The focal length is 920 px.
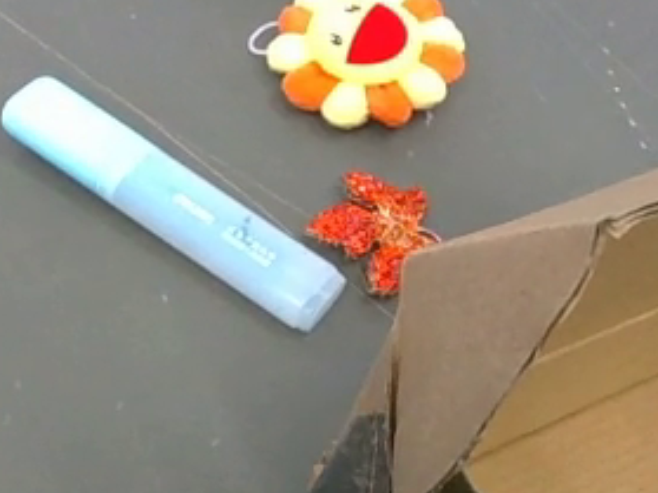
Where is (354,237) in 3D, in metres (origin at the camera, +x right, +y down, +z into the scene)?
(0.008, -0.003, 0.287)

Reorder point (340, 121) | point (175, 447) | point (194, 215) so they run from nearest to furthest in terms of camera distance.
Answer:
point (175, 447) < point (194, 215) < point (340, 121)

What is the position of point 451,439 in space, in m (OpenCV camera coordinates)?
(0.015, 0.023, 0.107)

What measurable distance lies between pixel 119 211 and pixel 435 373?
0.198m

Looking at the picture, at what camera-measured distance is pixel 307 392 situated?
26.6 centimetres

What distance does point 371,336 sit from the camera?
27.9cm

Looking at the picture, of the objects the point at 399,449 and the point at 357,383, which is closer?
the point at 399,449

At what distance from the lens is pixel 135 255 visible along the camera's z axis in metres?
0.286

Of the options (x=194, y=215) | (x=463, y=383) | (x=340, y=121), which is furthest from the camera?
(x=340, y=121)

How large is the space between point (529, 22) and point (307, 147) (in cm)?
11.4

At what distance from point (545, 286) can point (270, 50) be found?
0.798 feet

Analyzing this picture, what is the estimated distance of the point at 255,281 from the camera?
0.272 meters

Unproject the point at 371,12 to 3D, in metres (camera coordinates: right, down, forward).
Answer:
(0.015, -0.081, 0.329)

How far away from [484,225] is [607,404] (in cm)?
7.3

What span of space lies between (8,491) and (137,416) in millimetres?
38

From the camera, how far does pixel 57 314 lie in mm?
272

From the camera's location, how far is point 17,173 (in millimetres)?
299

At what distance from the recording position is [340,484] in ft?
0.357

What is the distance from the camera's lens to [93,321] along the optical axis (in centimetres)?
27.2

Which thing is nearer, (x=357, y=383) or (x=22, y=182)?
(x=357, y=383)

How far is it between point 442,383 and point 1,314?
0.624ft

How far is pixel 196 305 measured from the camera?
10.97 inches

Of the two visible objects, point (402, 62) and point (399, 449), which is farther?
point (402, 62)
